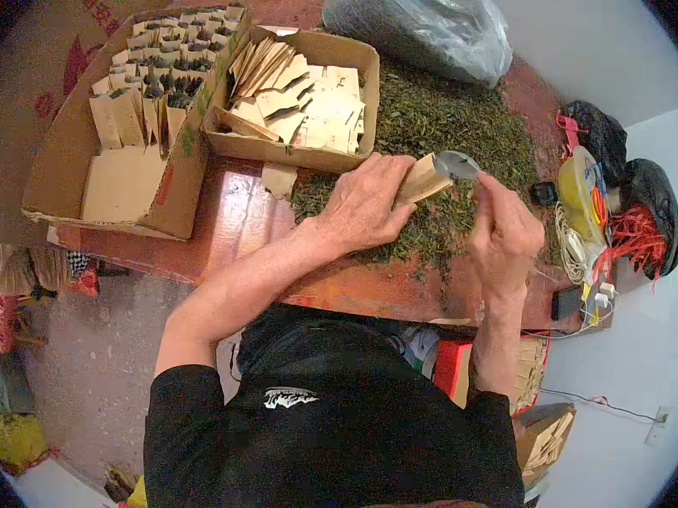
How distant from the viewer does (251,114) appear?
1.029 feet

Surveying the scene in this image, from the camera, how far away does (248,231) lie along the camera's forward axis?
0.340 m

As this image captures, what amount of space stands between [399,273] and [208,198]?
0.300 metres

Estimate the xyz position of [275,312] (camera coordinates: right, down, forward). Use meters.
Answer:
(-0.114, 0.104, 0.446)

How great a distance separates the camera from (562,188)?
508mm

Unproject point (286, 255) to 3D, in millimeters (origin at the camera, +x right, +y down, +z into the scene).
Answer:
(-60, 2, 290)

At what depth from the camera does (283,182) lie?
1.108ft

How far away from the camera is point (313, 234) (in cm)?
30.0

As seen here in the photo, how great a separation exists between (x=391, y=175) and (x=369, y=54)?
234 millimetres

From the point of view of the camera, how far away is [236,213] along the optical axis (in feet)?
1.103

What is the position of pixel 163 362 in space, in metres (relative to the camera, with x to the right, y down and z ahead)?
(-0.200, 0.124, 0.228)

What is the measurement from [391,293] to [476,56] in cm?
44.9

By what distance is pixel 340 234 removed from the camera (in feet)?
0.974

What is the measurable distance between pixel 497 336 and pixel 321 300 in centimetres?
23.9

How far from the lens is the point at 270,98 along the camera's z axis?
0.304 metres

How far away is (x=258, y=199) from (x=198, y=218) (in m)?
0.091

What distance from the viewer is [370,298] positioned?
0.369 m

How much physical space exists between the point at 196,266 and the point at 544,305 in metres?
0.694
